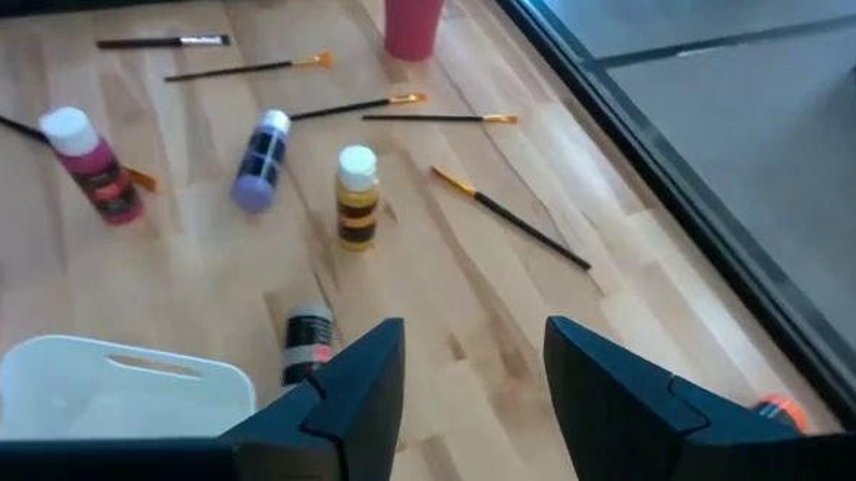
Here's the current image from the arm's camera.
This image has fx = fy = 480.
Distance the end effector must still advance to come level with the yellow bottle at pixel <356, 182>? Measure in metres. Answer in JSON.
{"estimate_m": 0.246}
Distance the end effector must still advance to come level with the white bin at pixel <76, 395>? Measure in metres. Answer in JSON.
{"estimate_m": 0.164}
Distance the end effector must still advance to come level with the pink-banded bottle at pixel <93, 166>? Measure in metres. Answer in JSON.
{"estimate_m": 0.249}
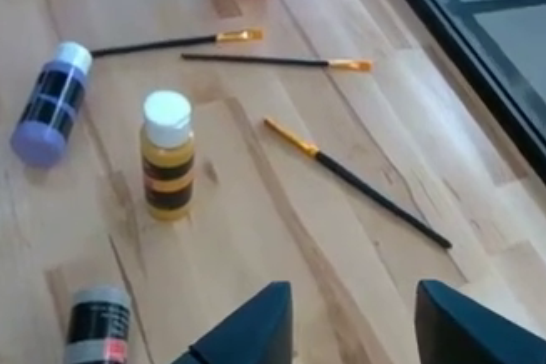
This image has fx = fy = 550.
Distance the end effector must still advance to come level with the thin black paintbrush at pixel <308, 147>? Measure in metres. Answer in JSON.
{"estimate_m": 0.335}
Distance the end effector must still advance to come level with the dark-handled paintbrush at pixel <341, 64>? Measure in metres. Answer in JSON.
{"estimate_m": 0.426}
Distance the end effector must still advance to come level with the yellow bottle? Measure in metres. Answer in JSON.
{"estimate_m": 0.215}
